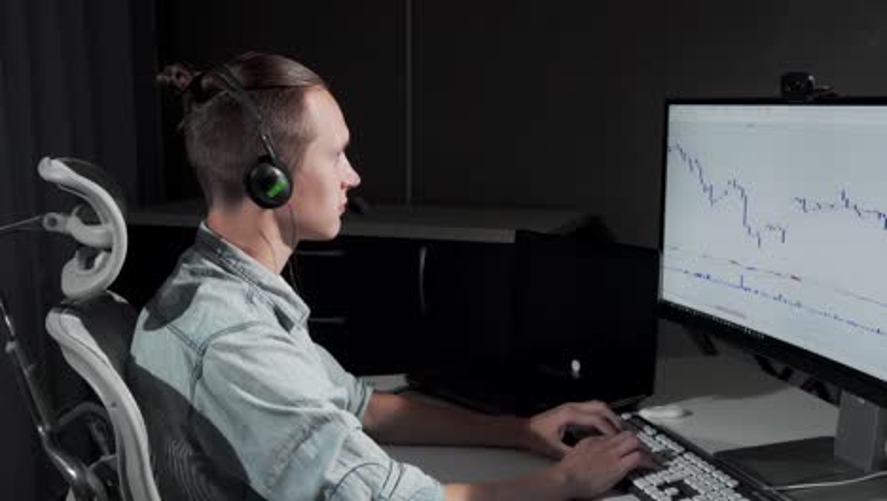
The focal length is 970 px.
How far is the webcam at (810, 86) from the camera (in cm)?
121.1
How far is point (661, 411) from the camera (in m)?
1.427
